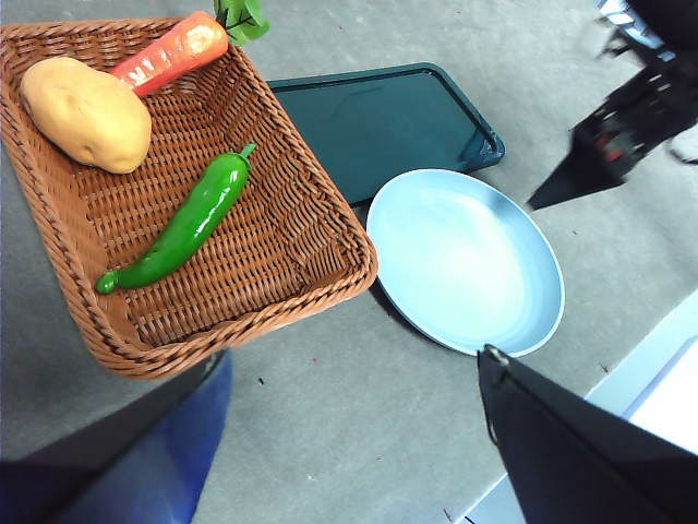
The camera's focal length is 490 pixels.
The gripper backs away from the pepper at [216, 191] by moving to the right.
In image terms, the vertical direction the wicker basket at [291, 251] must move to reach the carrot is up.
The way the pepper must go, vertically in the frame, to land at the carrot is up.
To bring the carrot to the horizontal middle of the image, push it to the right.
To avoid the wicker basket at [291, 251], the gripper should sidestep right.
